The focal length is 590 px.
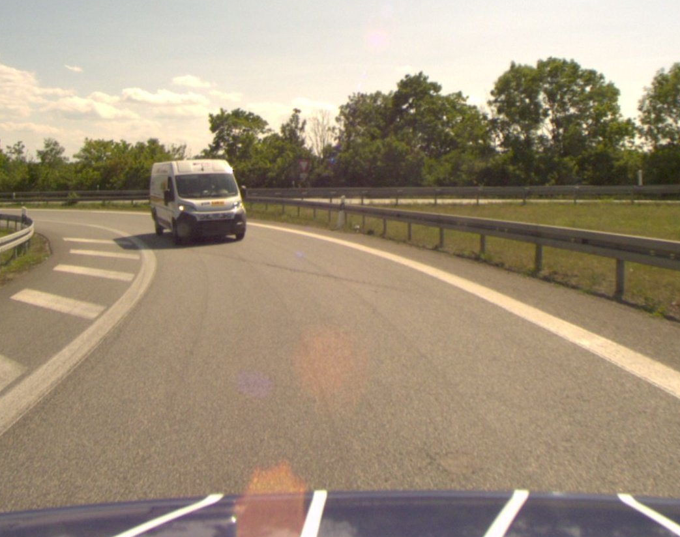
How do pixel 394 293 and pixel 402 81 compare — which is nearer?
pixel 394 293

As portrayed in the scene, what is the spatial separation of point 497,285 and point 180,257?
8.65 metres

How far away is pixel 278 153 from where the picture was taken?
52309 millimetres

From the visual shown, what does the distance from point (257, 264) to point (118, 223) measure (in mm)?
18908

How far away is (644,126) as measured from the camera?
112 feet

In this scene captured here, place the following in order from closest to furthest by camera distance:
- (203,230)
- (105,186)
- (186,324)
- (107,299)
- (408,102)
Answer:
(186,324), (107,299), (203,230), (408,102), (105,186)

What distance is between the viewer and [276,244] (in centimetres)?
1653

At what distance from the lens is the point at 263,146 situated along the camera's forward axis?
5711 cm

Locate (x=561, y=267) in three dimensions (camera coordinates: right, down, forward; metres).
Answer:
(3.85, -0.05, 10.55)

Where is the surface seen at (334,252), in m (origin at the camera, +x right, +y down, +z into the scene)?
(-0.14, -0.42, 14.16)

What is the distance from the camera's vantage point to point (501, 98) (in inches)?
1694

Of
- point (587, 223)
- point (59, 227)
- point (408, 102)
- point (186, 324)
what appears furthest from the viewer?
point (408, 102)

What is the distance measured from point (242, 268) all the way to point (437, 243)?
5.30m

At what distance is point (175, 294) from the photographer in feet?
31.7

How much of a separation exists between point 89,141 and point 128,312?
69752mm

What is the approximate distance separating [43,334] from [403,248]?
848 centimetres

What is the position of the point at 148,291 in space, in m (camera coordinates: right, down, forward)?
(-3.25, 0.37, 10.05)

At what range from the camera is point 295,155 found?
47.3 m

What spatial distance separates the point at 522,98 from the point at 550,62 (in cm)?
310

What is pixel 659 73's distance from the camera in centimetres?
3246

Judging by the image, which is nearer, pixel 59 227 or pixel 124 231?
pixel 124 231

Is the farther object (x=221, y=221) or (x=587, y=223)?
(x=587, y=223)

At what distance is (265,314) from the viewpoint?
789 cm
